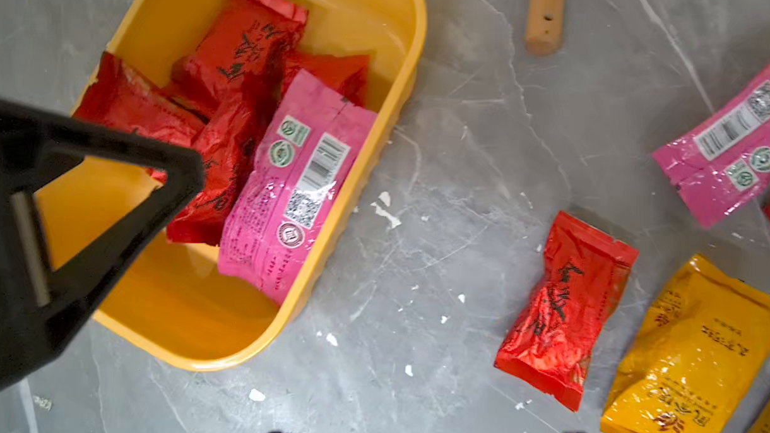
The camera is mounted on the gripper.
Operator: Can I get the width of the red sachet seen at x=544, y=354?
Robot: I'd put it at 44 mm.
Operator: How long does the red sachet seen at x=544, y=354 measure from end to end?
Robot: Roughly 98 mm at its longest.
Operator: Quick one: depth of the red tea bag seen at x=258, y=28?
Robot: About 282 mm.
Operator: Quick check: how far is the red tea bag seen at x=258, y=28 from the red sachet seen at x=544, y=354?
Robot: Close to 265 mm.
